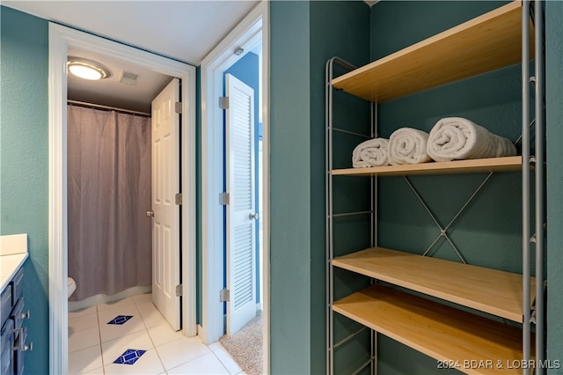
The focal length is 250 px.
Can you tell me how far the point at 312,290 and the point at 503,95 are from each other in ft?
3.56

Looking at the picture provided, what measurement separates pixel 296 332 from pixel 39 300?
1429mm

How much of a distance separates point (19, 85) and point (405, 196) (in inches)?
83.1

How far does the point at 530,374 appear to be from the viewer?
2.09 feet

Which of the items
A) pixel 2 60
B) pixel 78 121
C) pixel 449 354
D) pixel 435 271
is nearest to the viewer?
pixel 449 354

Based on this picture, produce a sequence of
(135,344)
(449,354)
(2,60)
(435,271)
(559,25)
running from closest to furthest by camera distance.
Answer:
(559,25), (449,354), (435,271), (2,60), (135,344)

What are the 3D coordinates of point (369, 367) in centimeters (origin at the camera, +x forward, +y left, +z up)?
(134, -47, -95)

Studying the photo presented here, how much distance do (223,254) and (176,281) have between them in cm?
49

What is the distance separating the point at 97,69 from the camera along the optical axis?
6.52 feet

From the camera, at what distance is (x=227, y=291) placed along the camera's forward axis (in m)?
1.99

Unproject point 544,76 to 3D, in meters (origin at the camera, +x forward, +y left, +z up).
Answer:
(0.63, -0.66, 0.28)

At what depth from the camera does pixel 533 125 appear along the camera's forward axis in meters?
0.87

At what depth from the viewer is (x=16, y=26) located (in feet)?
4.44

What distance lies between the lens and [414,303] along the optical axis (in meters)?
1.14

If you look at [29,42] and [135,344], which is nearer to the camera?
[29,42]

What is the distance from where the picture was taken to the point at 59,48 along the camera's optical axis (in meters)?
1.46

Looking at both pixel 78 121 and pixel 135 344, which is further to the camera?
pixel 78 121

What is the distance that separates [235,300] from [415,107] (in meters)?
1.82

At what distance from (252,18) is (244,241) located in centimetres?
157

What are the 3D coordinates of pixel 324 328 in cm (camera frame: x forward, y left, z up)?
(115, -19, -64)

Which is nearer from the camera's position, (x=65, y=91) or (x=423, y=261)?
(x=423, y=261)

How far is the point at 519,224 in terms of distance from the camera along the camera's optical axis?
3.09 feet

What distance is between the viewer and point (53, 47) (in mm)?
1444
